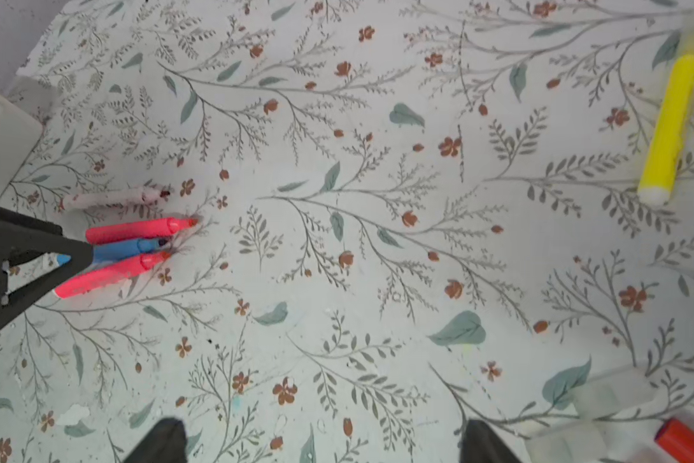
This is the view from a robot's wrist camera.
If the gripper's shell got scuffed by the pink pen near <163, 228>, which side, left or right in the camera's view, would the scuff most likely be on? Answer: Left.
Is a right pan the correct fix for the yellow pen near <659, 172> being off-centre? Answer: Yes.
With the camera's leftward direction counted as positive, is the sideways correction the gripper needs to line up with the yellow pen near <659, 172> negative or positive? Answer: Negative.
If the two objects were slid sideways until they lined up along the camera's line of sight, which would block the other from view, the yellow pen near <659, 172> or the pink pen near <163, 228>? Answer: The yellow pen.
